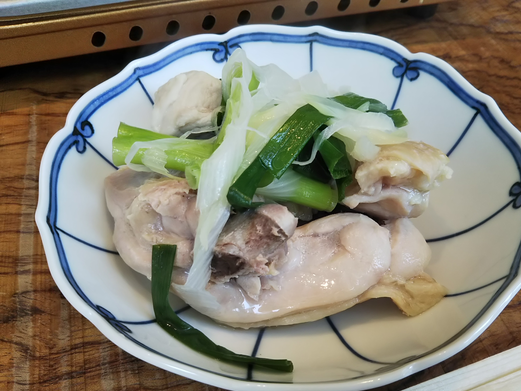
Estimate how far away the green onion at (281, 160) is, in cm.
18.8
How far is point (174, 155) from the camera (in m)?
0.191
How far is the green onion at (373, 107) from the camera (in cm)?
21.2
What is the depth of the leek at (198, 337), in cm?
16.9
